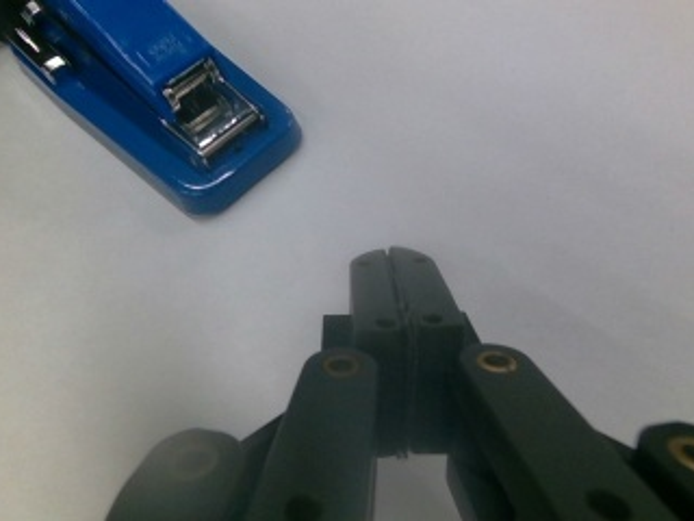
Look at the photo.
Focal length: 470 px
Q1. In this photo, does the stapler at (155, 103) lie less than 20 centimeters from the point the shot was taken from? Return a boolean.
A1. True

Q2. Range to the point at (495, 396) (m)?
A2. 0.063 meters.

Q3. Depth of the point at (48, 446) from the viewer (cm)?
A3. 12.4 centimeters.

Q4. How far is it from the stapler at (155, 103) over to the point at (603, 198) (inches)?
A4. 5.5 inches.

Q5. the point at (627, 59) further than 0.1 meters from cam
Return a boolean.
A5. True

